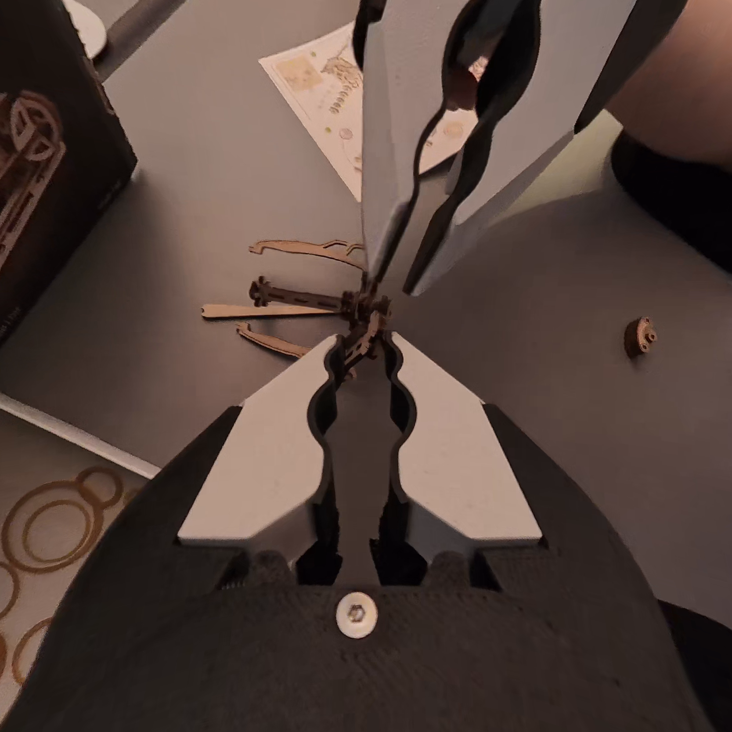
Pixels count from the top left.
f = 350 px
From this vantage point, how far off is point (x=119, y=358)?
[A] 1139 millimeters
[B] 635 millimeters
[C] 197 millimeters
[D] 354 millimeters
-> C
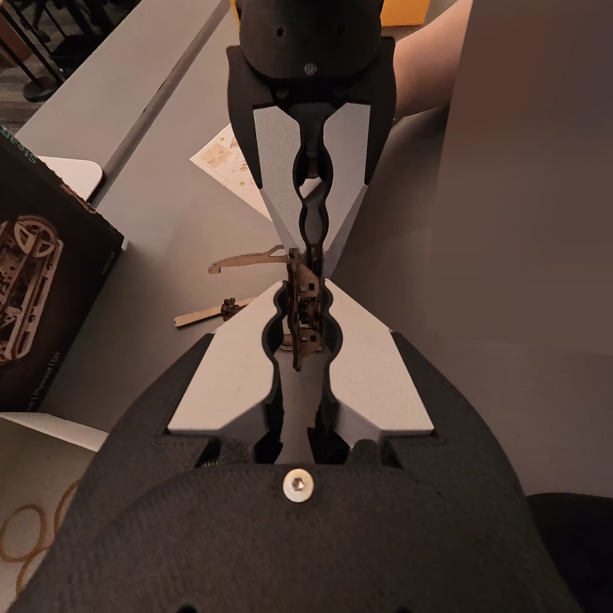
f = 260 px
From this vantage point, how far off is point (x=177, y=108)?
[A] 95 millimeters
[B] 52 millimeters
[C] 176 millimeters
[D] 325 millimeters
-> D
